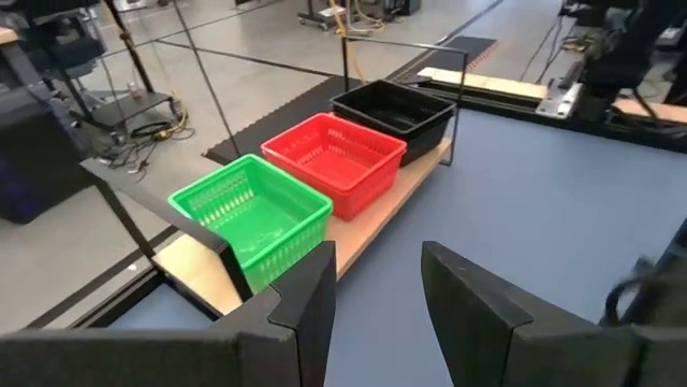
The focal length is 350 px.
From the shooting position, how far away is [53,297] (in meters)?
1.440

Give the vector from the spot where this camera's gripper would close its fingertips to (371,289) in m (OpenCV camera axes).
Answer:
(0.019, 0.087, 0.287)

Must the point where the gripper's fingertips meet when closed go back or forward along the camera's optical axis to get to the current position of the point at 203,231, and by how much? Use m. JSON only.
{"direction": "forward", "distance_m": 0.119}

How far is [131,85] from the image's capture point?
279.1cm

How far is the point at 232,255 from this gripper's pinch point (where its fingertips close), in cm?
14.4

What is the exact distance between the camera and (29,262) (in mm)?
1606

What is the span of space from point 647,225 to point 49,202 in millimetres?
2516

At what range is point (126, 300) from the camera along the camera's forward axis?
1.296 ft

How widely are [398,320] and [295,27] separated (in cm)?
457.1

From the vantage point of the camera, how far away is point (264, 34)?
4.163 meters

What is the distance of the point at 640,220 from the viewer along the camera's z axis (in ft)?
1.460

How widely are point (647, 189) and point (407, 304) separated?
39.8 centimetres

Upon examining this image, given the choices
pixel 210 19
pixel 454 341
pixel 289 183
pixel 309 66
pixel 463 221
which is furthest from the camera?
pixel 210 19

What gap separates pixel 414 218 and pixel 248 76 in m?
3.109

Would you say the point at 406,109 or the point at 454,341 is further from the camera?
the point at 406,109

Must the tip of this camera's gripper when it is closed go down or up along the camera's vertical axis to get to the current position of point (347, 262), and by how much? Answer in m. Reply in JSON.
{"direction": "down", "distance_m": 0.052}

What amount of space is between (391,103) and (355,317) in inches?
13.60

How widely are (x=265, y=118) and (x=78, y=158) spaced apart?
1.148 metres

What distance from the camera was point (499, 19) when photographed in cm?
383.5

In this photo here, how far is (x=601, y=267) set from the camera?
1.301 feet

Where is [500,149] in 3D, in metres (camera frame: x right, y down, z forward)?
(0.264, -0.080, 0.591)

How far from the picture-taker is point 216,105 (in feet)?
9.105

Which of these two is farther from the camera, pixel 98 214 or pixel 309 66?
pixel 309 66

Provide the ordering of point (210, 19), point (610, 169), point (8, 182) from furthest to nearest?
point (210, 19)
point (8, 182)
point (610, 169)

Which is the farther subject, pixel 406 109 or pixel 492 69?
pixel 492 69

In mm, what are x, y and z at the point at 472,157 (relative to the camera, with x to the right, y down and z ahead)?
(212, -66, 582)

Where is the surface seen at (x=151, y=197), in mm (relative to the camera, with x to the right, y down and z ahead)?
(-147, 0, 261)
